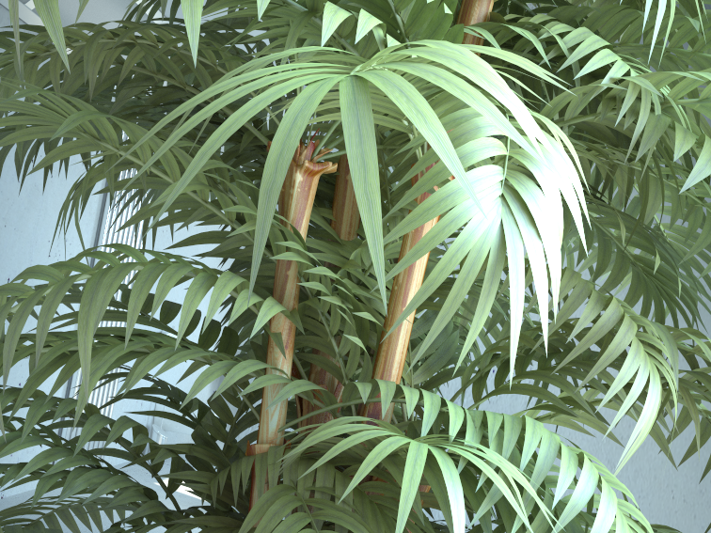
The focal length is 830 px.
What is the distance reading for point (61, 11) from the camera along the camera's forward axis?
2026mm

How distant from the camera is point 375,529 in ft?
2.01

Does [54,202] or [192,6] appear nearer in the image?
[192,6]

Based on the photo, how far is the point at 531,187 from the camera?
17.1 inches

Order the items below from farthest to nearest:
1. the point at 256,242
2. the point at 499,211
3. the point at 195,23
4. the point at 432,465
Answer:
the point at 432,465 → the point at 195,23 → the point at 499,211 → the point at 256,242

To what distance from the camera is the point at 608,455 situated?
1724mm

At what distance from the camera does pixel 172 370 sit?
189 centimetres

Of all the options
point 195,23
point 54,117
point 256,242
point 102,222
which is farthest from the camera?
point 102,222

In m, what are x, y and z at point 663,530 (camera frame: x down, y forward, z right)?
(0.25, 0.79, 0.29)

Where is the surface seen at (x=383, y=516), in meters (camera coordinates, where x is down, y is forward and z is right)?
(0.19, 0.63, 0.02)

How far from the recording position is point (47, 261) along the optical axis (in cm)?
196

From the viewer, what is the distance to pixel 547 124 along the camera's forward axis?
499mm

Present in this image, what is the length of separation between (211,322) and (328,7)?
1.25 feet

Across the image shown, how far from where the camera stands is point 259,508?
0.60 metres

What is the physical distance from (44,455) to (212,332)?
186mm

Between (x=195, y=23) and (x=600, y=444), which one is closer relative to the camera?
(x=195, y=23)

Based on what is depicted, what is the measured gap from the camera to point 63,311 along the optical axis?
6.37ft

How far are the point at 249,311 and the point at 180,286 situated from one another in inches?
39.2

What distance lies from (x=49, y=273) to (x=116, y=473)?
0.22 m

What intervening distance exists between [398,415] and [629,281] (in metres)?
0.43

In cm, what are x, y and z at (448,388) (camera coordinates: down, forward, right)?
(26, 178, 20)

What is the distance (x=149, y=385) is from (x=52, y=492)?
33 cm

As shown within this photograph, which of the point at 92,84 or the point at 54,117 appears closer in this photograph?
the point at 54,117
